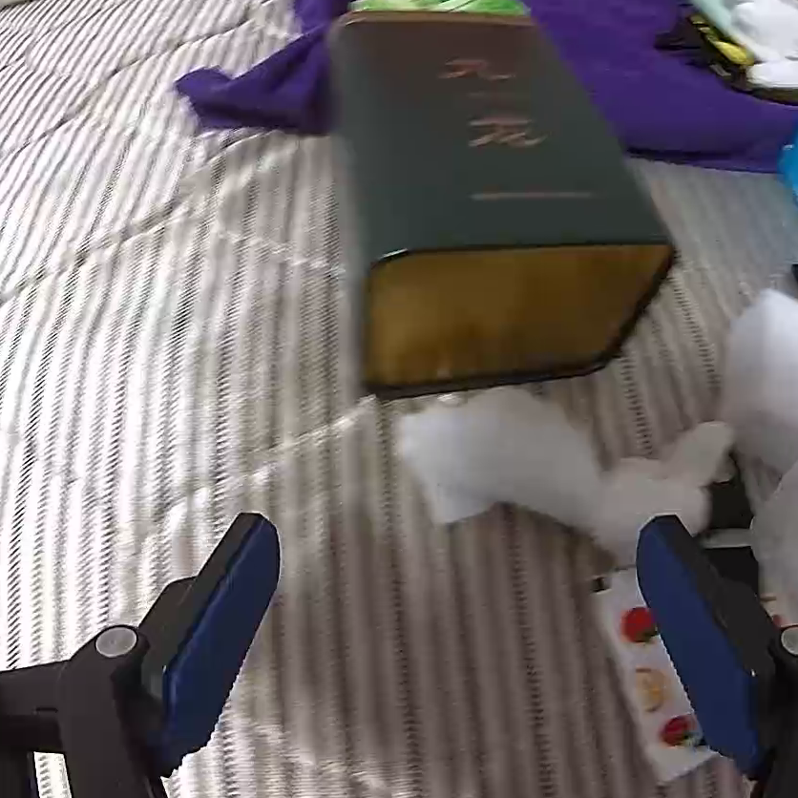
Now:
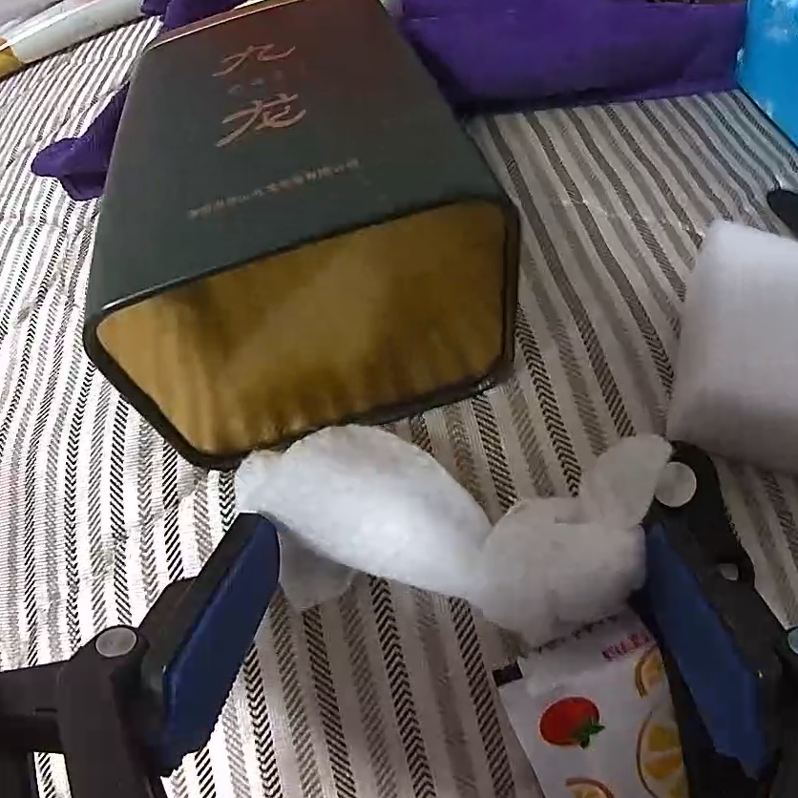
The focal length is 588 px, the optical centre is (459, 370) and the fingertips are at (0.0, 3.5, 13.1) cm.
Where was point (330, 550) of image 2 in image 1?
[482, 480]
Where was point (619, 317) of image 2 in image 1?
[682, 336]
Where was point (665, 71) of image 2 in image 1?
[729, 148]
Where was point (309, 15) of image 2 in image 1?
[510, 42]
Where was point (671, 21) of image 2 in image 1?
[746, 113]
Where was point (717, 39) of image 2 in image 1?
[776, 135]
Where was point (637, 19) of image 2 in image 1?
[718, 103]
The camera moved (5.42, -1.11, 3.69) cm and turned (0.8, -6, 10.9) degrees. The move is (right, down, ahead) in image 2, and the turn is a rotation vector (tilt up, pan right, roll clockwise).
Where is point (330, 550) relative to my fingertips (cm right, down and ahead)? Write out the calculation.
Same point in image 1: (482, 480)
Lens distortion: small
Corrected for the turn = (482, 480) rotated by (-0.8, 6, -10.9) degrees = (566, 477)
Shift in x = 566 - 330 = 236 px
Pixels from centre = 566 - 459 = 107 px
Depth = (focal length * move right - pixels from centre * move ahead) / shift = (588 * 5.42 - 107 * 3.69) / 236 = (3186.96 - 394.83) / 236 = 2792.13 / 236 = 11.8 cm
Right of the camera: about -2.7 cm
Down from the camera: about 3.8 cm
From the fingertips = (right, down, depth) - fingertips = (-2.7, 3.8, 11.8) - (0.0, 3.5, 13.1) = (-2.7, 0.3, -1.3) cm
Between the fingers? maybe
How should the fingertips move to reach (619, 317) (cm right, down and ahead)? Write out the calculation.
Same point in image 1: (682, 336)
Lens distortion: too large to triangulate
Depth by eye: about 15.4 cm
Right of the camera = (x - centre x) * depth / focal length = (619 - 459) * 15.4 / 588 = 4.2 cm
Down from the camera = (y - centre y) * depth / focal length = (317 - 370) * 15.4 / 588 = -1.4 cm
From the fingertips = (right, down, depth) - fingertips = (4.2, -1.4, 15.4) - (0.0, 3.5, 13.1) = (4.2, -4.9, 2.3) cm
Between the fingers? no
